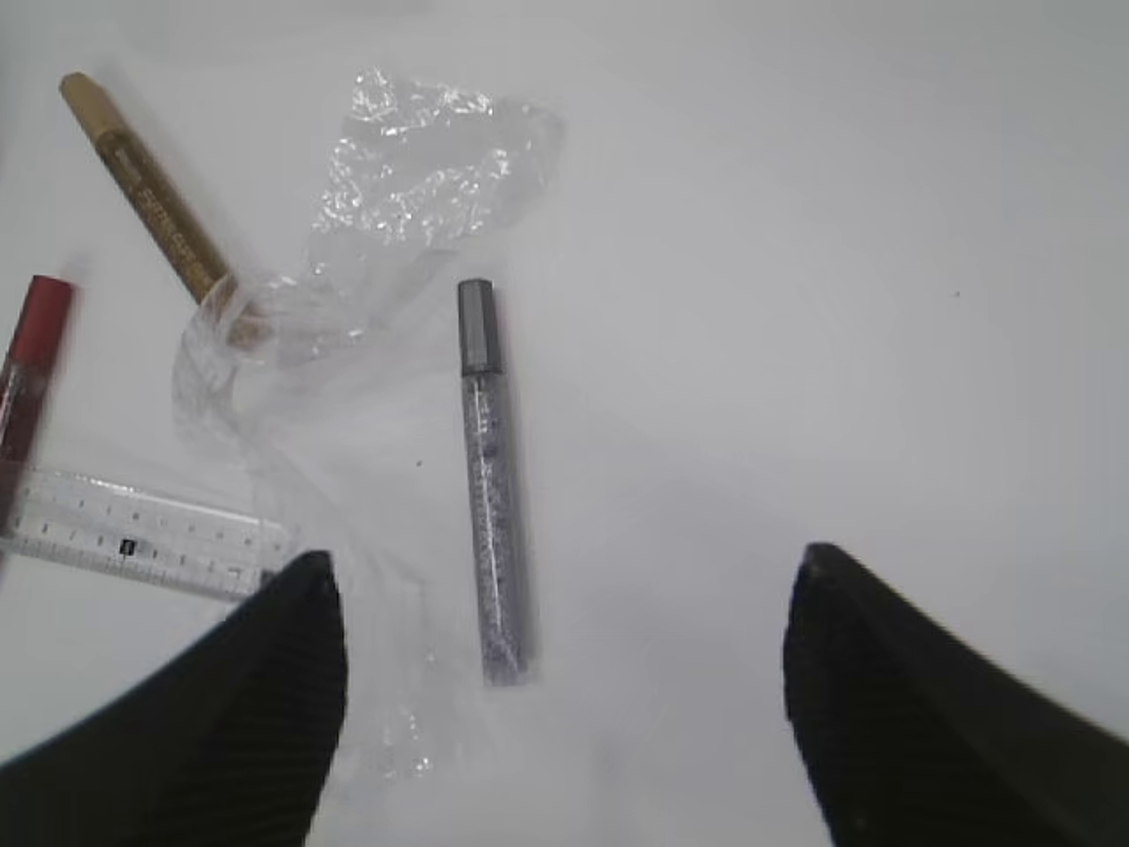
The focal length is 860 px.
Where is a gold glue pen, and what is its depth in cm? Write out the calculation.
Pixel: (150, 186)
Endpoints: (123, 195), (163, 169)
Size in the image = √((163 - 123)² + (195 - 169)²) = 48 px
Real size ≈ 1.7 cm
Distance from the camera = focal length × real size / size in the image = 860 × 1.7 / 48 = 30.5 cm
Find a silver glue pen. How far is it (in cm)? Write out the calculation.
Pixel: (489, 486)
Endpoints: (479, 278), (510, 685)
Size in the image = √((510 - 479)² + (685 - 278)²) = 408 px
Real size ≈ 13.0 cm
Distance from the camera = focal length × real size / size in the image = 860 × 13.0 / 408 = 27.4 cm
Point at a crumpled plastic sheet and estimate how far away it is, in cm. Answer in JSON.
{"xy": [380, 212], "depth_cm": 31.0}
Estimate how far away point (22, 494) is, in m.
0.302
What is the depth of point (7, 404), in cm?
30.7
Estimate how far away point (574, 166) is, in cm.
30.1
